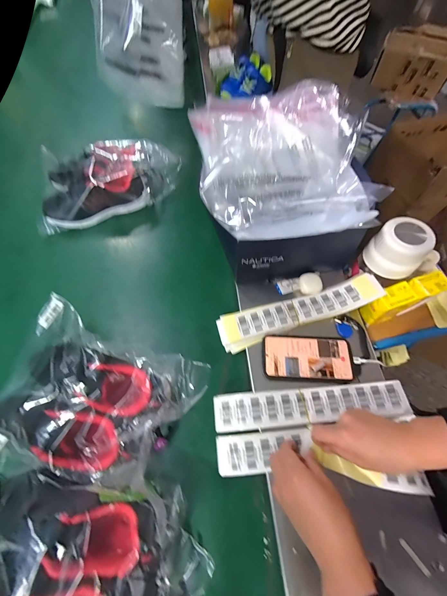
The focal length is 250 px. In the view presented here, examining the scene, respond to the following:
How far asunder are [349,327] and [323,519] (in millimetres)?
313

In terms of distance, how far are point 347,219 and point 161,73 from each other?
0.684 meters

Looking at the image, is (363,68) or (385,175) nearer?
(363,68)

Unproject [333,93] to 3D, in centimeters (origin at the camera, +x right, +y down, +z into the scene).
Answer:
(22.9, -42.5, 51.7)

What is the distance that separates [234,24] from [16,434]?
1674 millimetres

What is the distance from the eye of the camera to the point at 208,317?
0.539 m

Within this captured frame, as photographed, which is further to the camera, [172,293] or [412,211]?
[412,211]

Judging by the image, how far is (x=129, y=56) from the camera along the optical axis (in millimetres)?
668

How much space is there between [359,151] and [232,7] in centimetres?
106.5

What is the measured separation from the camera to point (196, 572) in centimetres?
32.9

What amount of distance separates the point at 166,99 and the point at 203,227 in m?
0.485

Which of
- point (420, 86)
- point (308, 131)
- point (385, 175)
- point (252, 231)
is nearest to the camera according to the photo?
point (252, 231)

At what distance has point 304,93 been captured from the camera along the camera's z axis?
53.3 cm

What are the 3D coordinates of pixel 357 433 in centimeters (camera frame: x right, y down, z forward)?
(18.0, 18.3, 33.5)

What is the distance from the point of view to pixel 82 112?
0.907 m

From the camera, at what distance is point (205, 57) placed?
1022 millimetres

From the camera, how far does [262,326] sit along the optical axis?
48.1 centimetres

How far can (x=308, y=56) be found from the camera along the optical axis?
626 millimetres

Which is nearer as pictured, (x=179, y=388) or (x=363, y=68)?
(x=179, y=388)

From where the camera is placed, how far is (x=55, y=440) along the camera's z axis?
344 mm

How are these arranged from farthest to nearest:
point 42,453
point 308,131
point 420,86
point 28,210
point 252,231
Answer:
point 420,86 > point 28,210 > point 308,131 > point 252,231 > point 42,453

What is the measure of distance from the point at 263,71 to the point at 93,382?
980 millimetres

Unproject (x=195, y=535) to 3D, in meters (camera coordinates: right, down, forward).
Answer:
(-0.042, 0.351, 0.367)
